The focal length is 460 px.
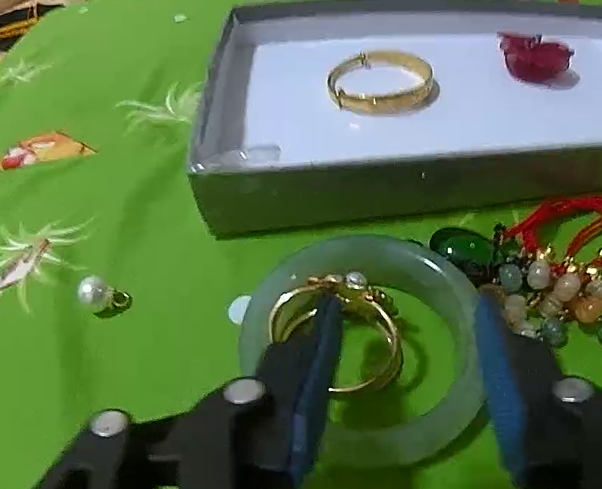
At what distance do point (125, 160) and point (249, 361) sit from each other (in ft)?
0.456

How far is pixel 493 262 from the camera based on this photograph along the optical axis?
15.1 cm

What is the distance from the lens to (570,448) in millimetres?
61

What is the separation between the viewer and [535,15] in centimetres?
27.1

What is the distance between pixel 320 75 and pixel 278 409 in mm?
217

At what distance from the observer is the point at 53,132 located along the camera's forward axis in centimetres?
24.8

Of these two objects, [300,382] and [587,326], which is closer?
[300,382]

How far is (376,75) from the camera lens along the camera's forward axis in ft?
0.829

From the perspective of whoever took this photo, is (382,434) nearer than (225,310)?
Yes

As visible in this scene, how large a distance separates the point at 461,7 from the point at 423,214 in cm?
18.2

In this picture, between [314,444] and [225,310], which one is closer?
[314,444]

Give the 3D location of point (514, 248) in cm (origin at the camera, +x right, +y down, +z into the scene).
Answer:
(7.6, 0.3, 15.3)

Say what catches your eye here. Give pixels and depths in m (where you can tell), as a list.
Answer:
- gold bangle (382, 80)
- gold ring (371, 298)
- red cord bracelet (576, 222)
- pale jade bangle (412, 436)
- mixed-bead bracelet (584, 305)
- green pendant (460, 248): 0.160 m

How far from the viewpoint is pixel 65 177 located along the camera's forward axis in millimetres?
219

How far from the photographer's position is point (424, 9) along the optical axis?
0.272m

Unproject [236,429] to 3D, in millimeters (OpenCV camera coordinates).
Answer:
(-12, 32, 75)

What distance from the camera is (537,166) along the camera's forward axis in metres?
0.162

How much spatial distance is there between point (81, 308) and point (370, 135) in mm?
152
